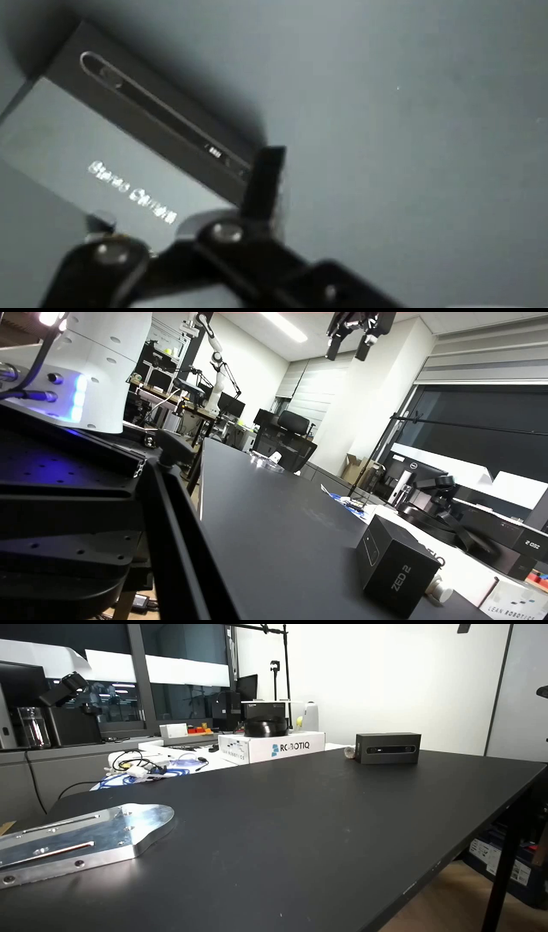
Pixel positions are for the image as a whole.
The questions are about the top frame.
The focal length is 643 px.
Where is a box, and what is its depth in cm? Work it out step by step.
Location: (103, 154)
Opposite edges: (81, 210), (172, 85)
Apparent size = sqrt((172 - 81)^2 + (210 - 85)^2) = 155 px
Actual size ≈ 11.8 cm
Depth = focal length * actual size / apparent size = 643 * 11.8 / 155 = 49.0 cm
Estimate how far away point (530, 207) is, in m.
0.65
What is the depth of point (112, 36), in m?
0.52
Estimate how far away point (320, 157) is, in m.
0.60
